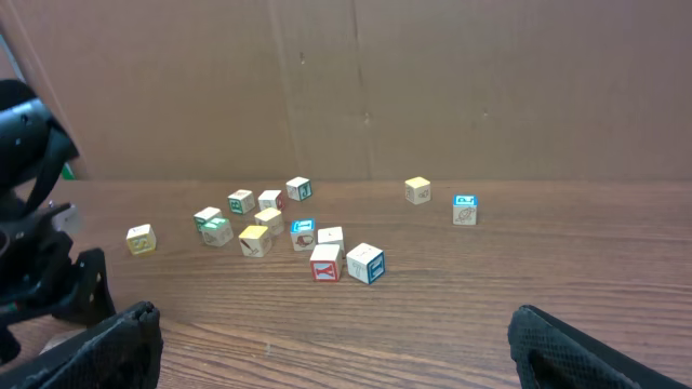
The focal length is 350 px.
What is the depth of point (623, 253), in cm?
38.1
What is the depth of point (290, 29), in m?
0.581
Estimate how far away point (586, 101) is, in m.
0.502
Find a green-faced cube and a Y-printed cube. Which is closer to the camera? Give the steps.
Green-faced cube: pixel (217, 231), depth: about 49.6 cm
Y-printed cube: pixel (366, 255), depth: about 38.7 cm
Compare the depths: 38.7 < 49.6
Closer to the camera: Y-printed cube
